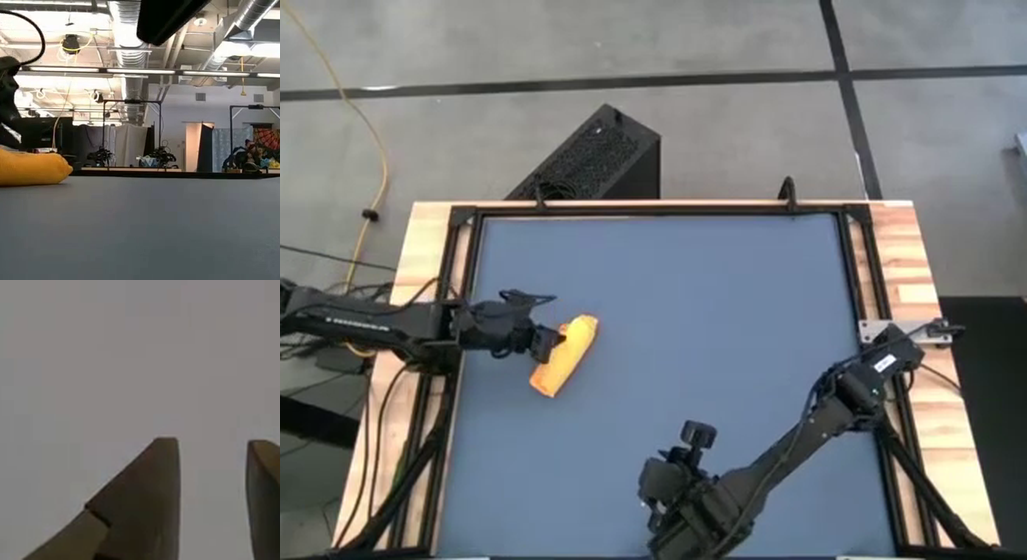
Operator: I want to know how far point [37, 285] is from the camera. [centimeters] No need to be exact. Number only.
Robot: 24
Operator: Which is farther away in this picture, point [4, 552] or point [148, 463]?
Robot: point [4, 552]
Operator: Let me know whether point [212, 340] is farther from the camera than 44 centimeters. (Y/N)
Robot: N
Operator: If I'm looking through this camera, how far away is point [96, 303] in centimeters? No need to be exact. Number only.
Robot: 24
